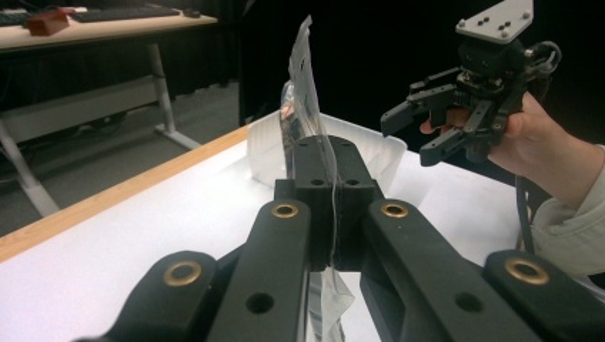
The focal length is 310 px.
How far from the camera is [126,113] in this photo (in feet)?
7.161

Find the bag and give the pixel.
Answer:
[303,91]

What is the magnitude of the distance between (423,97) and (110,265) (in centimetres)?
41.3

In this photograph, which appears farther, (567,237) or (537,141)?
(567,237)

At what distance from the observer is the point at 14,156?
1.350 metres

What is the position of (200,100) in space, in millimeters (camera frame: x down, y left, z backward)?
(-576, 829, -2509)

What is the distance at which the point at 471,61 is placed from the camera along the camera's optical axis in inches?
11.89

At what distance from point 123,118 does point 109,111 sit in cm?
52.6

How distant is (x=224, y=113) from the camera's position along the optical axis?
232.9 centimetres

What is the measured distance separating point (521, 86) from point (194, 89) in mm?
2617

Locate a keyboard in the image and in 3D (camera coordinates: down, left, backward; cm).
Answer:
[107, 14], at (-63.9, 79.5, -125.3)

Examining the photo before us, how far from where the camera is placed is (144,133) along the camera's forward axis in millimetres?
2019

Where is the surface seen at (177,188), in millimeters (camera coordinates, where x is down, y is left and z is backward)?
(29, 205, -508)

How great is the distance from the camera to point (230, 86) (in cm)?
283.0

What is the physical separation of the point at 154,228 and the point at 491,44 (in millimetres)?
452

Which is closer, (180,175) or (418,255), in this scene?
(418,255)

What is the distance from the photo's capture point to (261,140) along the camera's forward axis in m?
0.527

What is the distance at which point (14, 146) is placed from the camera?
1.342m

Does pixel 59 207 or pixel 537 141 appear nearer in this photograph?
pixel 537 141
